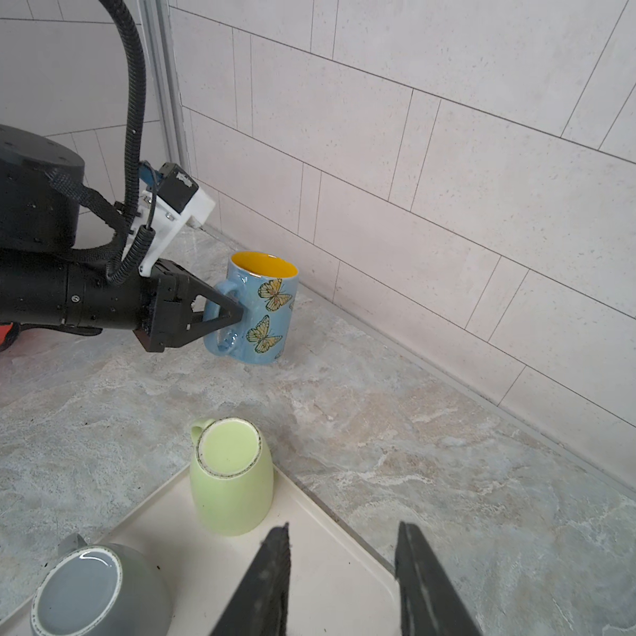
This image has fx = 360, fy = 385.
**Would the lens need a longer focus distance for the handle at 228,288 than for the grey ceramic mug at 100,594?**
Yes.

**If you covered the half of the photo that doesn't show the grey ceramic mug at 100,594, which half would stay visible, left or right?**
Left.

**Tearing strips off a print of this image starting at its top, which of the handle or the light green ceramic mug at 231,467 is torn away first?**
The handle.

**If I drag the grey ceramic mug at 100,594 straight away from the handle, which way does it move in the image, left or right?**
Left.

**To approach the handle from its side facing away from the gripper, should you come in from the right or left, in the camera's view?**
Left.

**To touch the handle, would the camera have to travel farther than the grey ceramic mug at 100,594 is from it?**
Yes.

